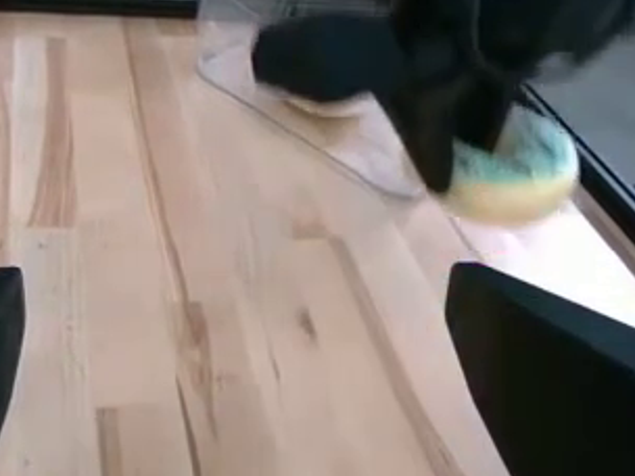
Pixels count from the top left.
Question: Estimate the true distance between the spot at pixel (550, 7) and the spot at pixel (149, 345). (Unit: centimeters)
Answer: around 25.3 cm

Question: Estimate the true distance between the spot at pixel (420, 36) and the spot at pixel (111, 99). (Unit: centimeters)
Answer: around 30.4 cm

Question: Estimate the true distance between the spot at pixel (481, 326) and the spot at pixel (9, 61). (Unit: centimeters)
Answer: around 52.3 cm

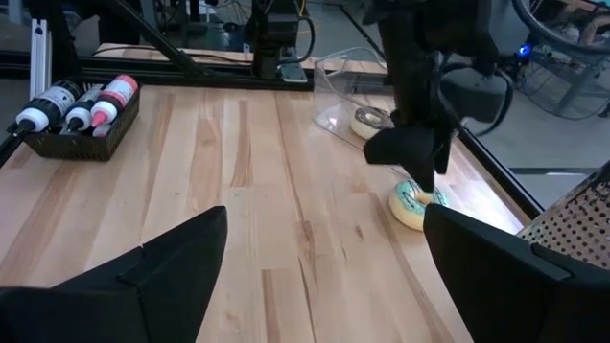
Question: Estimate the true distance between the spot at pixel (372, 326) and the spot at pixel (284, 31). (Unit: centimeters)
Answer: around 49.1 cm

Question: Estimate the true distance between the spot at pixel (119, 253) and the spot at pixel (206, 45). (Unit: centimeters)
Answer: around 247.4 cm

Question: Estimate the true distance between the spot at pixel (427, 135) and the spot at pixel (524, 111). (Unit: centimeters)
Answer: around 314.5 cm

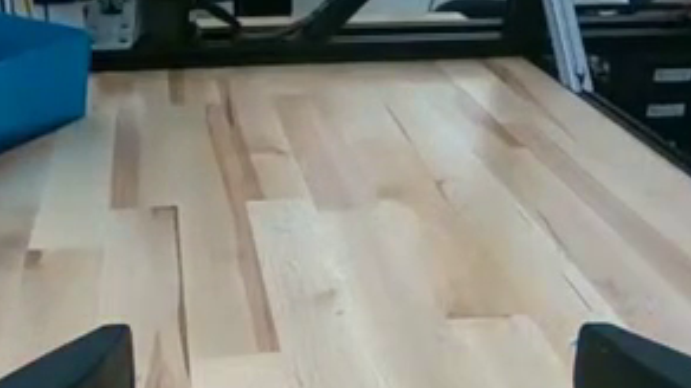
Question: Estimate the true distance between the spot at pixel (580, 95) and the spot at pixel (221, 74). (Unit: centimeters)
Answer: around 32.6 cm

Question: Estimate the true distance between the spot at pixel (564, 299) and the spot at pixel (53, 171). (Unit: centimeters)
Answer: around 34.3 cm

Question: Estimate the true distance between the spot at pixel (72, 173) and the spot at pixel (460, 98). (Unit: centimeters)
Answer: around 34.1 cm

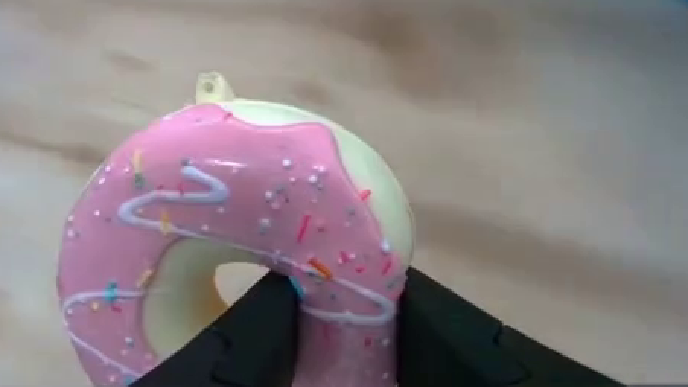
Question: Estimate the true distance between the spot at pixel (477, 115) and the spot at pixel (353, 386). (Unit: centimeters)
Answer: around 15.8 cm

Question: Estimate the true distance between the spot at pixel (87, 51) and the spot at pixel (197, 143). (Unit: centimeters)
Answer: around 29.0 cm

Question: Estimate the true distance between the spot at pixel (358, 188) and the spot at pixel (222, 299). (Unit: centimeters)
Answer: around 4.4 cm

